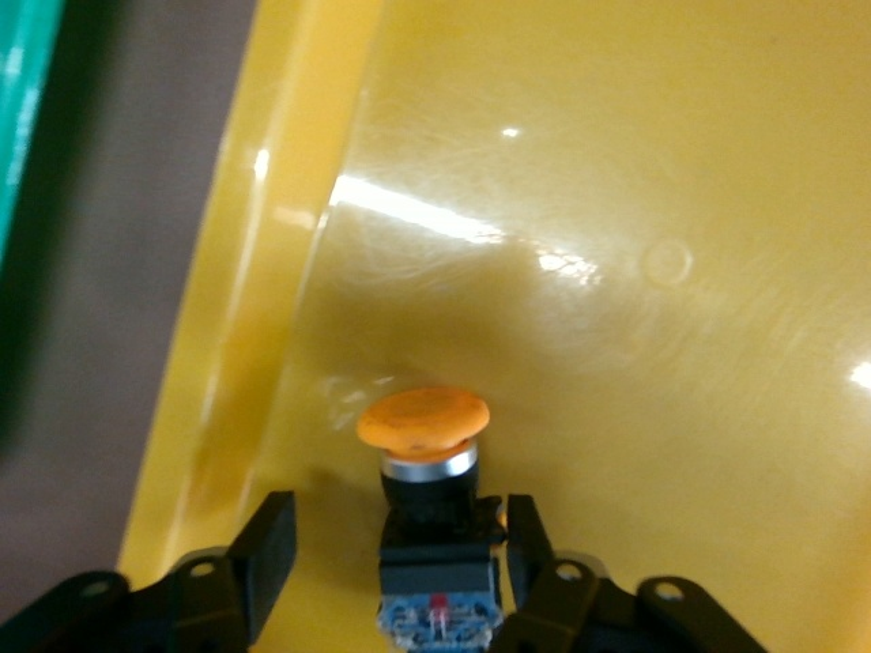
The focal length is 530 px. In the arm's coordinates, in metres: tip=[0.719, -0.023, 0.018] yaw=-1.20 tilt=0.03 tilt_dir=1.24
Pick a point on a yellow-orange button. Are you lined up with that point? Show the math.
Yellow-orange button: at (425, 470)
Spot straight below the gripper: (404, 520)
Error right in the picture ≈ 0.007 m
Error up in the picture ≈ 0.021 m
Picture right, in the arm's axes = (cos(yaw), sin(yaw)) = (cos(-1.20), sin(-1.20)) = (0.362, -0.932)
Picture up, in the arm's axes = (-sin(yaw), cos(yaw)) = (0.932, 0.362)
Move = error right * picture right + error up * picture up = 0.007 * (0.362, -0.932) + 0.021 * (0.932, 0.362) = (0.022, 0.001) m
New position = tip + move = (0.719, -0.023) + (0.022, 0.001) = (0.741, -0.022) m
Length of the move = sqrt(0.022^2 + 0.001^2) = 0.022 m
Lined up (within 0.02 m)? 0.022 >= 0.02, so no
